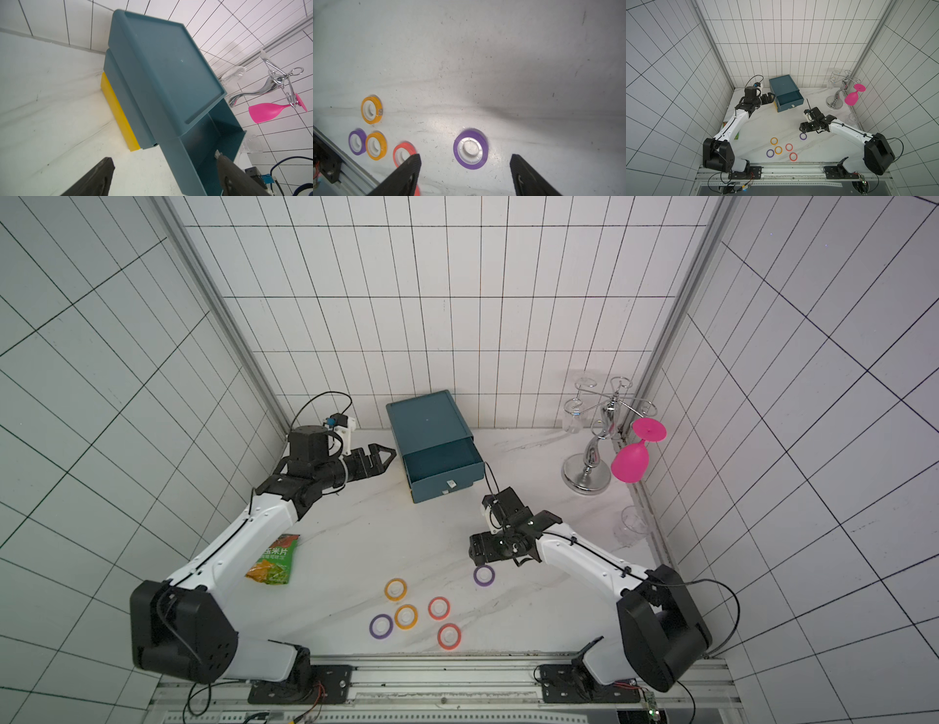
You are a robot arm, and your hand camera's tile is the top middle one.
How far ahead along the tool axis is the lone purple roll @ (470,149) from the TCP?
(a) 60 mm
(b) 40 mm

a

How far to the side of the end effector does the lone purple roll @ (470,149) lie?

7 mm right

